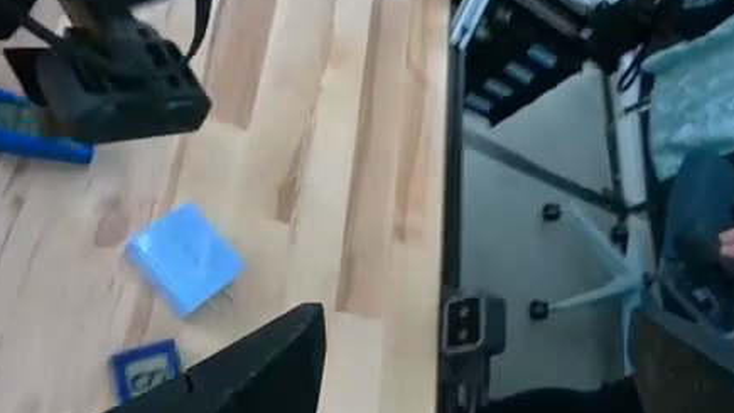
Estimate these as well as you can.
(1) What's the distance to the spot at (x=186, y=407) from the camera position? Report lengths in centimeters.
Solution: I'd say 6.6 cm.
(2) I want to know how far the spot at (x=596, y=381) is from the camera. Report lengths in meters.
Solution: It's roughly 1.679 m from the lens.
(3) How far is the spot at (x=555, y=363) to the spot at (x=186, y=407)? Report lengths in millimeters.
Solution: Around 1732 mm.
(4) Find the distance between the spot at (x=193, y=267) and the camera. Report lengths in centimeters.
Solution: The camera is 34.0 cm from the spot at (x=193, y=267).
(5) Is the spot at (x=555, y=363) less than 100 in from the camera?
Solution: Yes
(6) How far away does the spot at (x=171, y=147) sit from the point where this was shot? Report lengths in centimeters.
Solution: Roughly 39.1 cm.
